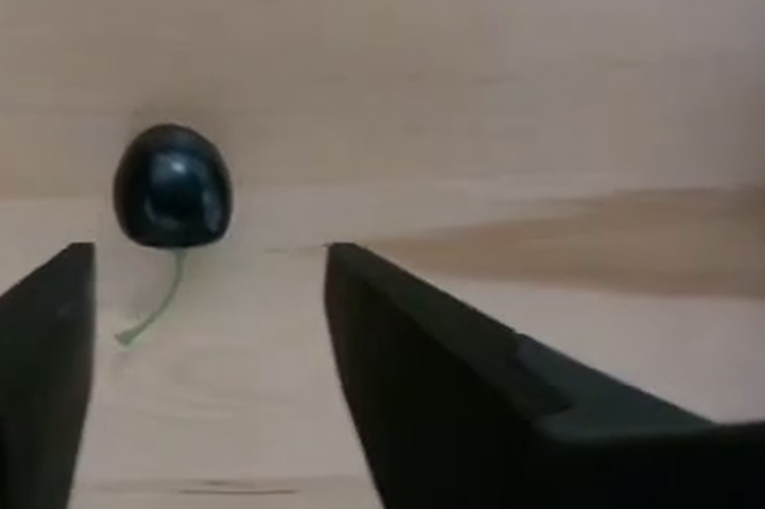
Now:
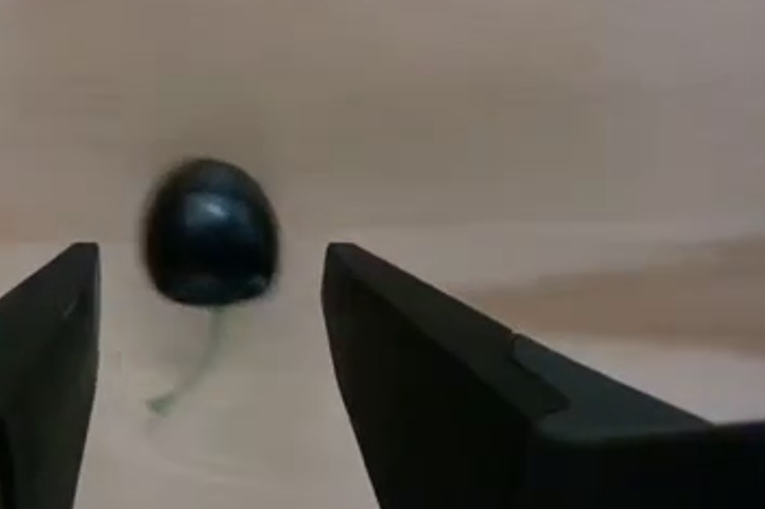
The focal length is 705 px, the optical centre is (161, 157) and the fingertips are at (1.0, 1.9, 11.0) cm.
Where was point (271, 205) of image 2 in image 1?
[226, 164]
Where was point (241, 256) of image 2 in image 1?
[202, 207]
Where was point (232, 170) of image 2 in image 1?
[193, 134]
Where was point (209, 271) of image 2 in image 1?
[174, 220]
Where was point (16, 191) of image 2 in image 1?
[3, 154]
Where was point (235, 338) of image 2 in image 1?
[196, 276]
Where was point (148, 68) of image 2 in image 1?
[119, 46]
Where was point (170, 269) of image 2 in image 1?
[140, 219]
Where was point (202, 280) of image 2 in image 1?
[168, 227]
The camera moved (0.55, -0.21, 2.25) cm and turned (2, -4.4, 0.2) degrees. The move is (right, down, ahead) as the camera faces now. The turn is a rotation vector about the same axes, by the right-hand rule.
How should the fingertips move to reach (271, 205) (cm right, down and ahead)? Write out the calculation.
In image 1: (226, 164)
Lens distortion: small
With the camera's turn undone = (226, 164) rotated by (-2, 4.4, -0.2) degrees = (281, 189)
Shift in y = 189 - 205 = -16 px
Pixels from centre = 189 - 157 = 32 px
Depth = (focal length × move down - pixels from centre × move ahead) / shift = (705 × (-0.21) - 32 × 2.25) / (-16) = (-148.05 - 72) / (-16) = -220.05 / (-16) = 13.8 cm
Right of the camera = (x - centre x) × depth / focal length = (271 - 161) × 13.8 / 705 = 2.2 cm
Down from the camera = (y - centre y) × depth / focal length = (205 - 157) × 13.8 / 705 = 0.9 cm
Offset = (right, down, depth) - fingertips = (2.2, 0.9, 13.8) - (1.0, 1.9, 11.0) = (1.2, -1.0, 2.8) cm
Between the fingers? no
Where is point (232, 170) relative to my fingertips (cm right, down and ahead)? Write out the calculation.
In image 1: (193, 134)
Lens distortion: small
With the camera's turn undone = (193, 134) rotated by (-2, 4.4, -0.2) degrees = (247, 158)
Shift in x = 247 - 232 = 15 px
Pixels from centre = 247 - 161 = 86 px
Depth = (focal length × move right - pixels from centre × move ahead) / shift = (705 × 0.55 - 86 × 2.25) / 15 = (387.75 - 193.5) / 15 = 194.25 / 15 = 12.9 cm
Right of the camera = (x - centre x) × depth / focal length = (232 - 161) × 12.9 / 705 = 1.3 cm
Down from the camera = (y - centre y) × depth / focal length = (170 - 157) × 12.9 / 705 = 0.2 cm
Offset = (right, down, depth) - fingertips = (1.3, 0.2, 12.9) - (1.0, 1.9, 11.0) = (0.3, -1.7, 1.9) cm
Between the fingers? no
